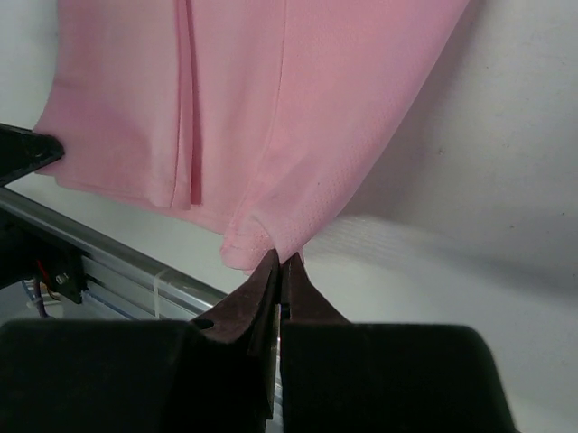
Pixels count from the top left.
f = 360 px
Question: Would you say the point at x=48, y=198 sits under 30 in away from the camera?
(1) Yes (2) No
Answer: 1

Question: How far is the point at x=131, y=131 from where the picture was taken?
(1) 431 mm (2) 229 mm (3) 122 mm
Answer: 2

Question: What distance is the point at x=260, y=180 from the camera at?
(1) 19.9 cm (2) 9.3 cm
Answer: 1

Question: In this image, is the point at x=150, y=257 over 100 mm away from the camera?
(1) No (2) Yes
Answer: 2

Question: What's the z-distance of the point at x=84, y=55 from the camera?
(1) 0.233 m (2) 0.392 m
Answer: 1

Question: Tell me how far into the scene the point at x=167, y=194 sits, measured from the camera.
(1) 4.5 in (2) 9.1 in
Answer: 2

